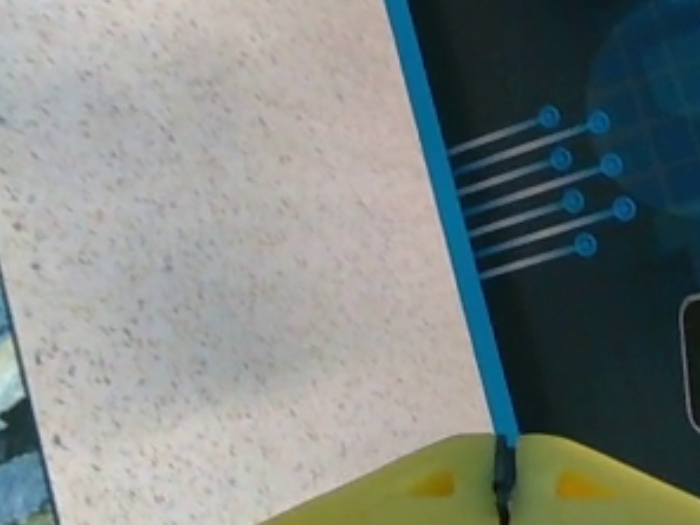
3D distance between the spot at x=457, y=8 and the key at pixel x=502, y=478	78.2 cm
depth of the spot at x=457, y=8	81.7 cm
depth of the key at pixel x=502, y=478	8.1 cm
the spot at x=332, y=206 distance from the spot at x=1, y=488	35.8 cm
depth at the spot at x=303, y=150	58.9 cm
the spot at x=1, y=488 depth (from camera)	26.4 cm
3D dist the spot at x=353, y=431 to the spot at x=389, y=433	4.0 cm
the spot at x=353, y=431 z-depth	55.0 cm
